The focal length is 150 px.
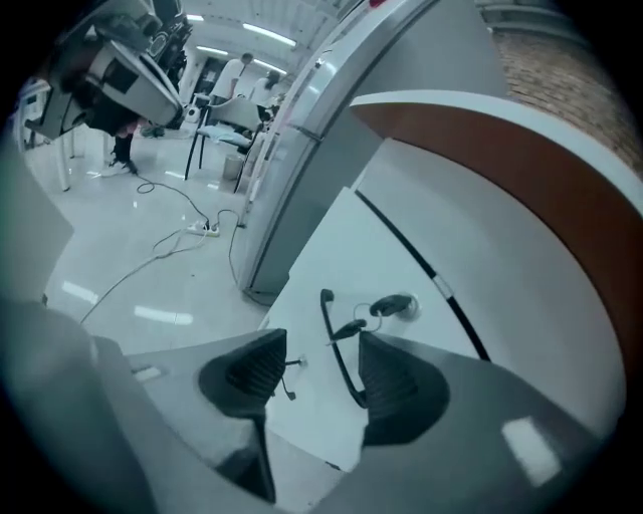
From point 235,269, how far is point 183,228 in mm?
433

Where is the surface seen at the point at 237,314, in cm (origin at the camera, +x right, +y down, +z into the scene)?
(-36.8, 25.7, 59.8)

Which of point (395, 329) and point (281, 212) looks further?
point (281, 212)

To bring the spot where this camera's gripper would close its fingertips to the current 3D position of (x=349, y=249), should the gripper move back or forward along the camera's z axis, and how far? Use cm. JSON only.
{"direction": "forward", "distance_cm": 5.7}

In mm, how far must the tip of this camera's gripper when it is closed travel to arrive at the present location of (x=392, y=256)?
86

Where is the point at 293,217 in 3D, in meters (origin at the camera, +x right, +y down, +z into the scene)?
(-0.083, -0.119, 0.449)

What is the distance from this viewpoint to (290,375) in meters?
0.216

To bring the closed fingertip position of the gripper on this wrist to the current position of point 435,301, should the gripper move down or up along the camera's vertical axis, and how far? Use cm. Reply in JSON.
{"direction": "up", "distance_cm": 2.3}

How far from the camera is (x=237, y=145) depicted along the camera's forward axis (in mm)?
972

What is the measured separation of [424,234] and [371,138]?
1.195 feet

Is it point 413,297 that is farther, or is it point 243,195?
point 243,195

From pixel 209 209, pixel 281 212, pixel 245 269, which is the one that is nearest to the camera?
pixel 281 212

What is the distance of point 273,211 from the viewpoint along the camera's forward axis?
407 mm

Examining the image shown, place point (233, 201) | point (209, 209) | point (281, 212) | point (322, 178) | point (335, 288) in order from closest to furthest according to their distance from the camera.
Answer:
point (335, 288)
point (322, 178)
point (281, 212)
point (209, 209)
point (233, 201)

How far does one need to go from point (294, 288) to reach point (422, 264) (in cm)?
20.2

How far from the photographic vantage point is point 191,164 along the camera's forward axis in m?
1.215

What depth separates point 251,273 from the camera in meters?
0.584

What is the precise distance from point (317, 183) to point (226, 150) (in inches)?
110.19

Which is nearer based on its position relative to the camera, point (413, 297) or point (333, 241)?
point (413, 297)

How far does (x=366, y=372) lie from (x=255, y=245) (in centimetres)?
49.3

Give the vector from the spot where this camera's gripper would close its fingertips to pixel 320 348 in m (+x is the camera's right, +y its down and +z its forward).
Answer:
(0.007, 0.061, 0.064)

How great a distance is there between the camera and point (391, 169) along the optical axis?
0.144 meters

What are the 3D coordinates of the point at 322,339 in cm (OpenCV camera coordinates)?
(0.1, 10.2, 17.2)

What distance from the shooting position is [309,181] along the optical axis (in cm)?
37.6

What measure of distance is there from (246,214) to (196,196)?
51.1 centimetres

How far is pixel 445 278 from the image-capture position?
8.8 cm

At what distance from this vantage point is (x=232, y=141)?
2.951ft
